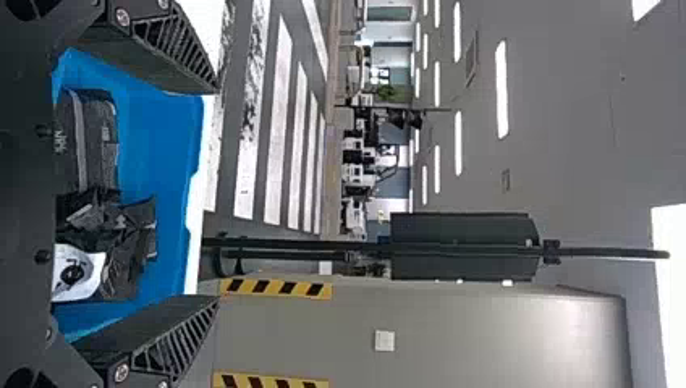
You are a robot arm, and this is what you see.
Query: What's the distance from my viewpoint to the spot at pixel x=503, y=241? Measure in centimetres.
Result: 168.4 cm
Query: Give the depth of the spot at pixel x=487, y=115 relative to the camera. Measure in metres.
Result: 5.213 m
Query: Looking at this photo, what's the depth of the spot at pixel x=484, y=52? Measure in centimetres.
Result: 534.2 cm
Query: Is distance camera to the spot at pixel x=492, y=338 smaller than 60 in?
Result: nope
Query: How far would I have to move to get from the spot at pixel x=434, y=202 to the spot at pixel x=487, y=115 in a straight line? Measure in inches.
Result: 132.9 in
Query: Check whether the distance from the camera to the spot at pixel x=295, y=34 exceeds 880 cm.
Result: nope
